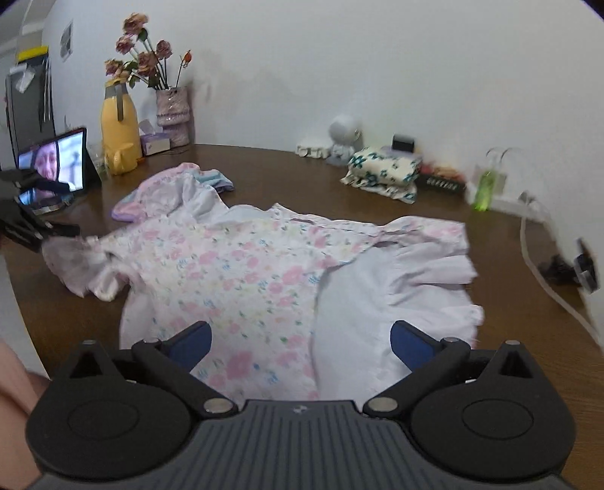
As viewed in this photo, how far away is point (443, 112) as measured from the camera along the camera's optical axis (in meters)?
0.57

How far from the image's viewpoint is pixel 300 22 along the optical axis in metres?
0.60

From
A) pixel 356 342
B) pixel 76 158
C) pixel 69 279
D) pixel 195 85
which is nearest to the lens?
pixel 356 342

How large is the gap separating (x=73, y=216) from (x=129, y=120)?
455 mm

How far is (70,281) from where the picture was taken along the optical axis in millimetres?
272

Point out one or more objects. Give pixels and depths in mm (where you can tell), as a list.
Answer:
- floral dress (241,271): 324 mm
- folded flower-print cloth (381,172): 514 mm
- pink garment (158,192): 446 mm
- brown table (522,335): 236 mm
- tablet (56,161)

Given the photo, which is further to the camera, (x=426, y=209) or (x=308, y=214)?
(x=426, y=209)

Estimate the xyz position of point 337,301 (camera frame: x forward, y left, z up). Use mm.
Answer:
(285, -36, -46)

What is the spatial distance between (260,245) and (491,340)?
0.30 metres

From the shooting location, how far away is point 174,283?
30.4cm

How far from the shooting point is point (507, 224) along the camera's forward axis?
45.8cm

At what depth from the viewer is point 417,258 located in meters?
0.33

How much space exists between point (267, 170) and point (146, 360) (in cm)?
64.2

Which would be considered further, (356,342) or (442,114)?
(442,114)

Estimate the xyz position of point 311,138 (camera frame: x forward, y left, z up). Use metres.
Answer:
(0.788, -0.026, 0.348)

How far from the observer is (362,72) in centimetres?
61.5

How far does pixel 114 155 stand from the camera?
25.81 inches

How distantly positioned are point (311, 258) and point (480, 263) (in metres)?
0.25
